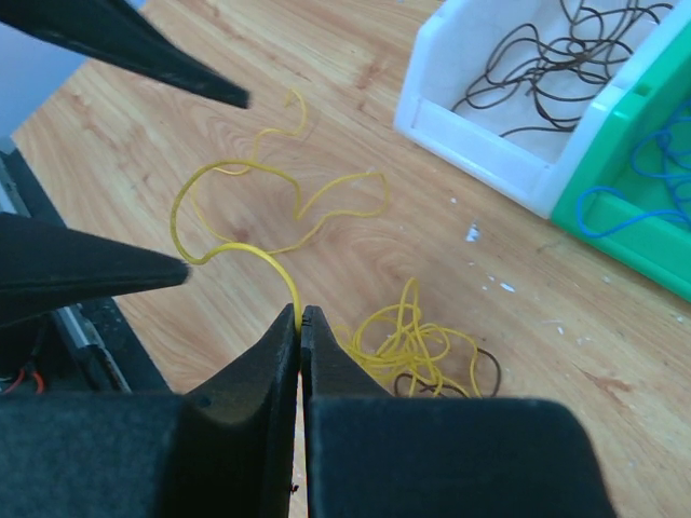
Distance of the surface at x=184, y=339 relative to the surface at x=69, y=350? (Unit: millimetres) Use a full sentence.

The distance from the surface at x=69, y=350 to the surface at x=184, y=339 is 108 mm.

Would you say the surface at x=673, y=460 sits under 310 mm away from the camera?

yes

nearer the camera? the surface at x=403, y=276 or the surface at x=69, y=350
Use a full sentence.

Out of the surface at x=403, y=276 and the surface at x=69, y=350, closest to the camera is the surface at x=403, y=276.

